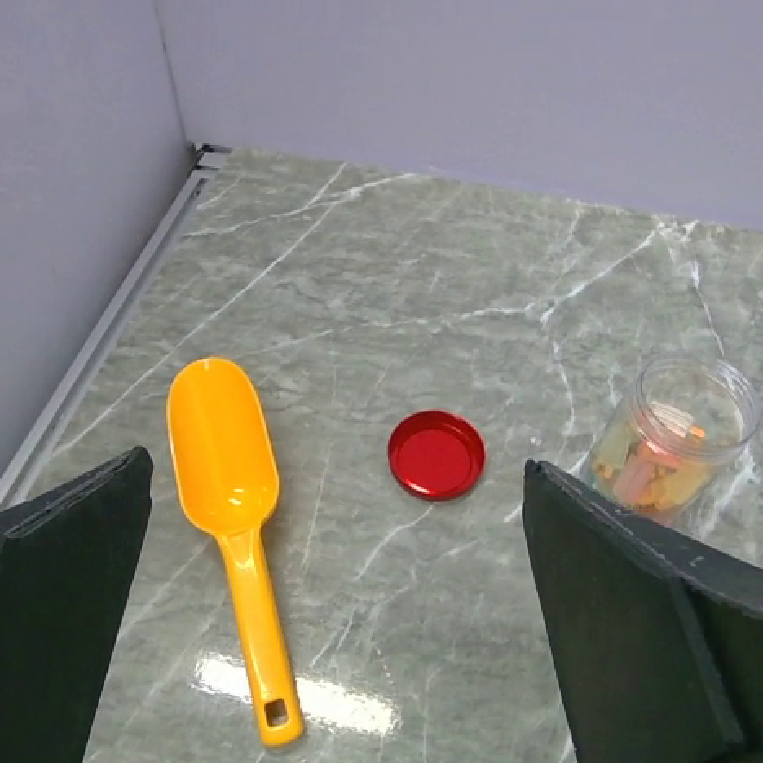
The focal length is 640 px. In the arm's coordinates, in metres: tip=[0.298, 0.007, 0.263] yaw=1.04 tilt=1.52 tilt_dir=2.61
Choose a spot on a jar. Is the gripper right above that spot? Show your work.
Jar: pixel (685, 419)
Spot straight below the gripper: (339, 697)
Error right in the picture ~ 0.184 m
Error up in the picture ~ 0.122 m
Picture right, in the arm's axes = (cos(yaw), sin(yaw)) = (cos(1.04), sin(1.04)) = (0.506, 0.862)
Picture up, in the arm's axes = (-sin(yaw), cos(yaw)) = (-0.862, 0.506)
Move = error right * picture right + error up * picture up = 0.184 * (0.506, 0.862) + 0.122 * (-0.862, 0.506) = (-0.012, 0.220) m
Target = tip + move = (0.298, 0.007) + (-0.012, 0.220) = (0.286, 0.227) m
Distance to move = sqrt((-0.012)**2 + 0.220**2) = 0.220 m
Lined up (within 0.02 m)? 0.220 >= 0.02, so no
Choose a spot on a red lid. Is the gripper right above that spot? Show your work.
Red lid: pixel (436, 452)
Spot straight below the gripper: (339, 697)
Error right in the picture ~ 0.061 m
Error up in the picture ~ 0.155 m
Picture right, in the arm's axes = (cos(yaw), sin(yaw)) = (cos(1.04), sin(1.04)) = (0.506, 0.862)
Picture up, in the arm's axes = (-sin(yaw), cos(yaw)) = (-0.862, 0.506)
Move = error right * picture right + error up * picture up = 0.061 * (0.506, 0.862) + 0.155 * (-0.862, 0.506) = (-0.103, 0.131) m
Target = tip + move = (0.298, 0.007) + (-0.103, 0.131) = (0.195, 0.138) m
Distance to move = sqrt((-0.103)**2 + 0.131**2) = 0.167 m
Lined up (within 0.02 m)? 0.167 >= 0.02, so no
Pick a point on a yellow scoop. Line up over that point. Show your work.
Yellow scoop: pixel (225, 468)
Spot straight below the gripper: (339, 697)
Error right in the picture ~ -0.072 m
Error up in the picture ~ 0.117 m
Picture right, in the arm's axes = (cos(yaw), sin(yaw)) = (cos(1.04), sin(1.04)) = (0.506, 0.862)
Picture up, in the arm's axes = (-sin(yaw), cos(yaw)) = (-0.862, 0.506)
Move = error right * picture right + error up * picture up = -0.072 * (0.506, 0.862) + 0.117 * (-0.862, 0.506) = (-0.137, -0.003) m
Target = tip + move = (0.298, 0.007) + (-0.137, -0.003) = (0.161, 0.004) m
Distance to move = sqrt((-0.137)**2 + (-0.003)**2) = 0.137 m
Lined up before moving (within 0.02 m)? 0.137 >= 0.02, so no
